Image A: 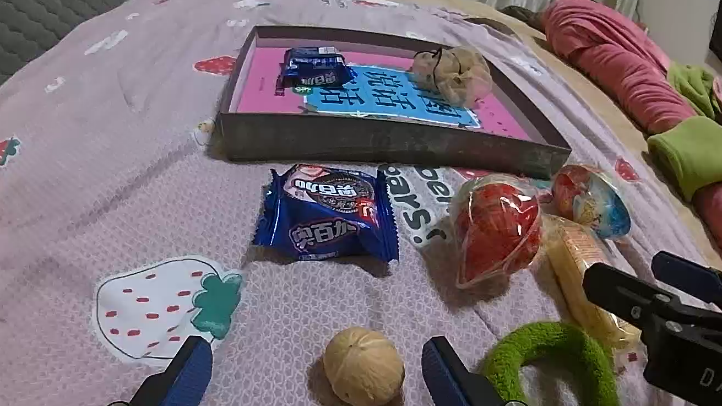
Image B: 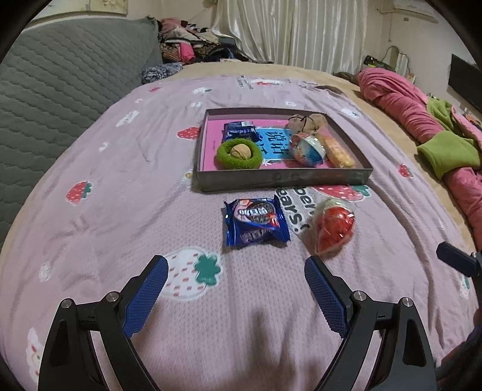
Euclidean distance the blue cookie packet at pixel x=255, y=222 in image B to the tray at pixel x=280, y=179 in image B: 3.9 in.
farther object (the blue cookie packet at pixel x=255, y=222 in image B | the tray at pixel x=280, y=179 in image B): The tray.
